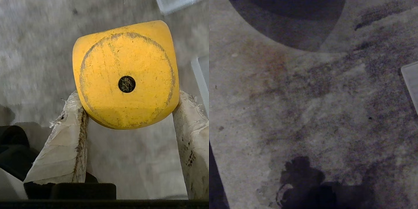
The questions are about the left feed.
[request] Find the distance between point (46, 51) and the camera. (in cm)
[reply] The z-distance from the camera to point (46, 51) is 51.8 cm.
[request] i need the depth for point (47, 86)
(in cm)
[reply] Point (47, 86) has a depth from the camera of 53.4 cm.
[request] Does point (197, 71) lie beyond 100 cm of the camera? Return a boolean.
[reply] False
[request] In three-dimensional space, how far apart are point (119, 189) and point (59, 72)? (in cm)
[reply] The distance of point (119, 189) from point (59, 72) is about 38.5 cm.
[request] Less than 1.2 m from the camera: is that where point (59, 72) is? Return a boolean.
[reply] True
